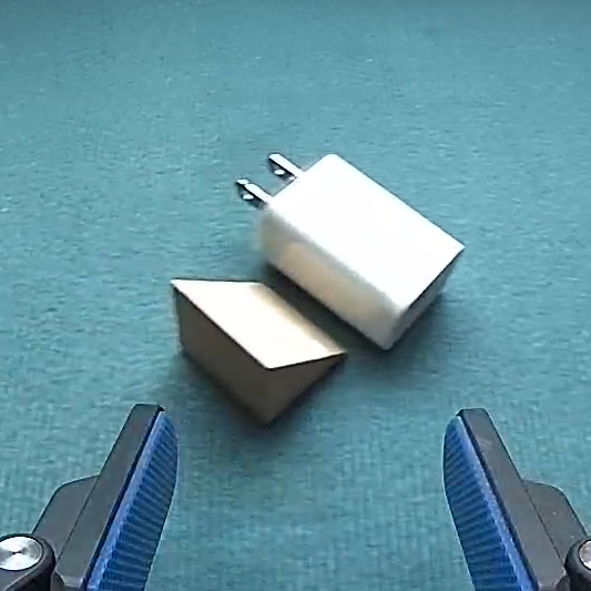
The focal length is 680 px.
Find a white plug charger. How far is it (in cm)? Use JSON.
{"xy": [332, 231], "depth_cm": 16.2}
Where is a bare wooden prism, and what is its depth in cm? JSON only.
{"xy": [245, 336], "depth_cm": 14.0}
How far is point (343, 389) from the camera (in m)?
0.160
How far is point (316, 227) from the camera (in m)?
0.162
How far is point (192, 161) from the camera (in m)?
0.206
